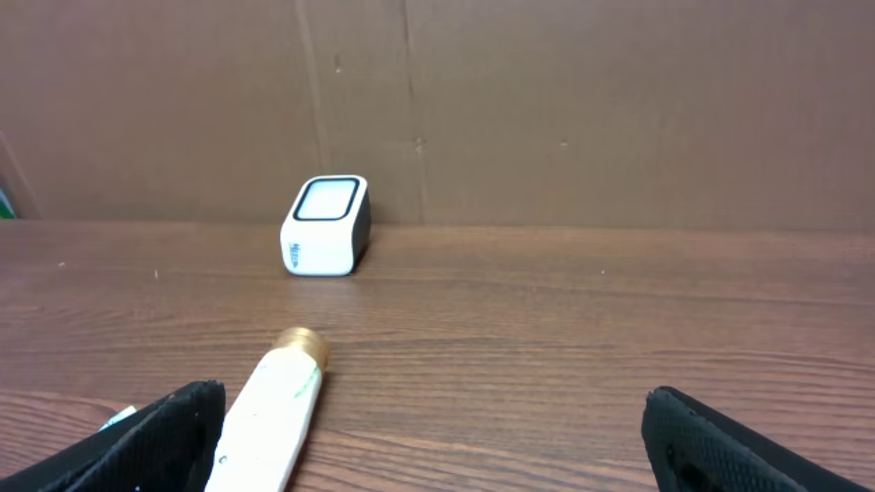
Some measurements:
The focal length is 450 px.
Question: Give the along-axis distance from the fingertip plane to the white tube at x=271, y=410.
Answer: 6.0 inches

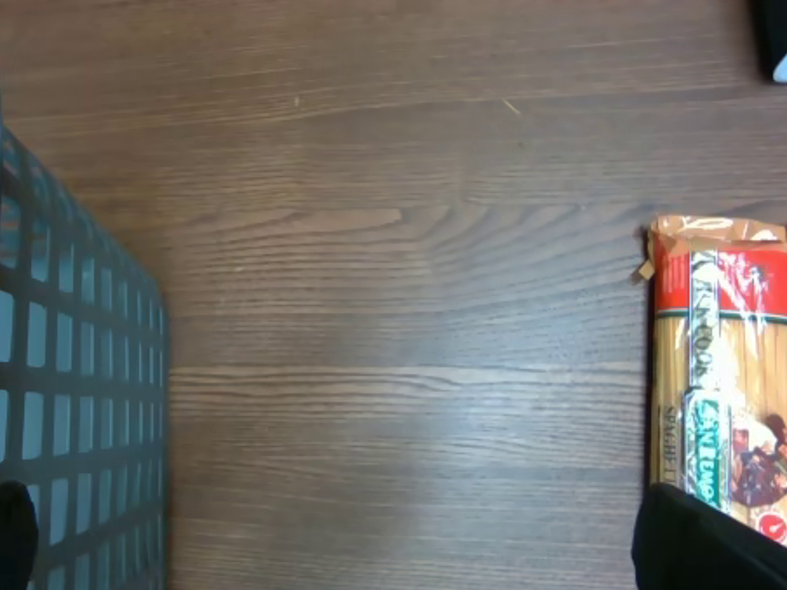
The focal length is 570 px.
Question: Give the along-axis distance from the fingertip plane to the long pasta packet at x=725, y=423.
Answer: 8.7 inches

